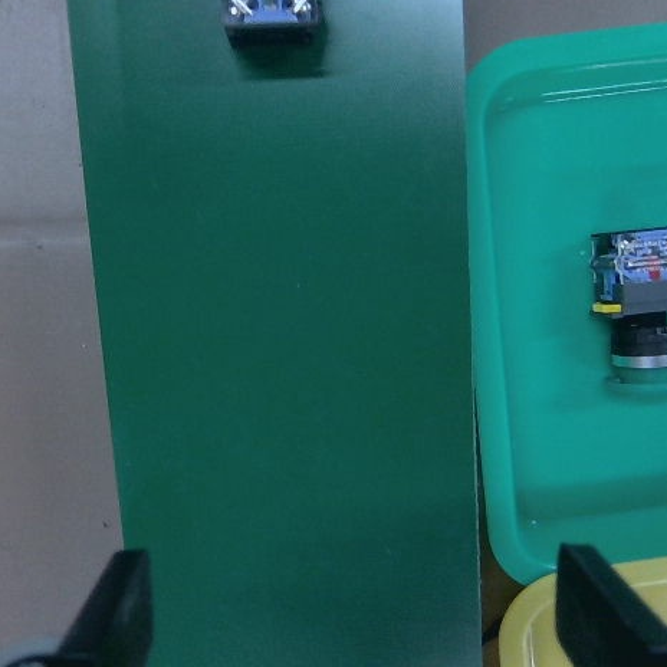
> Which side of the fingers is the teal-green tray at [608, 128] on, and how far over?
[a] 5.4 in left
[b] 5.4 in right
b
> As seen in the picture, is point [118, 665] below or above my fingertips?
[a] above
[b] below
b
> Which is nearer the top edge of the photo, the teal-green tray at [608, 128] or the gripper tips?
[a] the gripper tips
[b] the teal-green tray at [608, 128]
b
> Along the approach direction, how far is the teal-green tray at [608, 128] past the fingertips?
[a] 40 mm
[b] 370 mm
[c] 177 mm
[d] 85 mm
c
